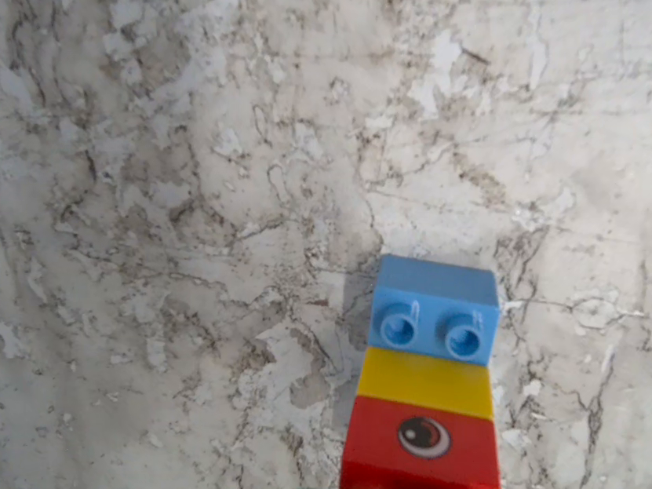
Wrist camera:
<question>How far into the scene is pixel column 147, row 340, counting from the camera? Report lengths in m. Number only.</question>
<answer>0.179</answer>
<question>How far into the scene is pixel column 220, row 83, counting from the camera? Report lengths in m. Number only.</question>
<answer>0.141</answer>
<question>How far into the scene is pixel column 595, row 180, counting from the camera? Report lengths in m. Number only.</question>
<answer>0.130</answer>
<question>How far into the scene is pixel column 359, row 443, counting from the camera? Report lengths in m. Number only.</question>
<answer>0.104</answer>
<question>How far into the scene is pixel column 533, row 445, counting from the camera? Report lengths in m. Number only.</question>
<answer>0.164</answer>
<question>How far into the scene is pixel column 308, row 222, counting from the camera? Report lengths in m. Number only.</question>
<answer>0.151</answer>
